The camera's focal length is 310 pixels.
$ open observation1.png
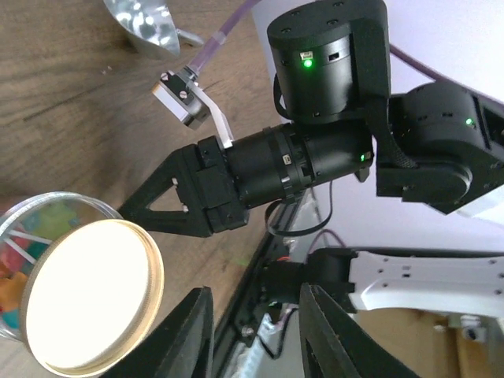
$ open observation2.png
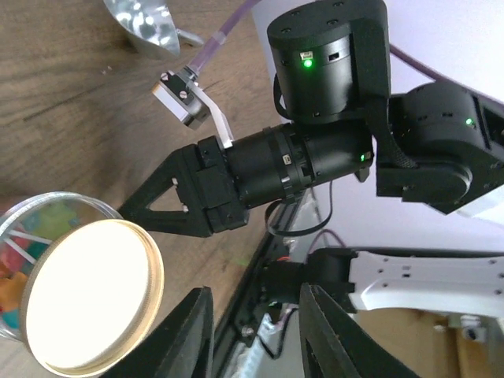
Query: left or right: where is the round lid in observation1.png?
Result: left
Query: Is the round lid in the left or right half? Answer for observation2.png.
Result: left
